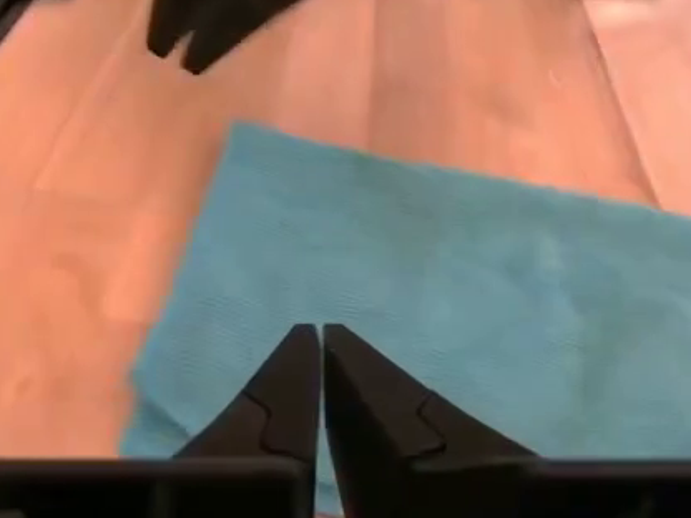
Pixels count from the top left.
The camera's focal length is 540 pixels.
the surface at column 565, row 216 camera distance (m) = 0.250
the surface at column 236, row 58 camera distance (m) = 0.276
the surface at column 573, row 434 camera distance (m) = 0.190
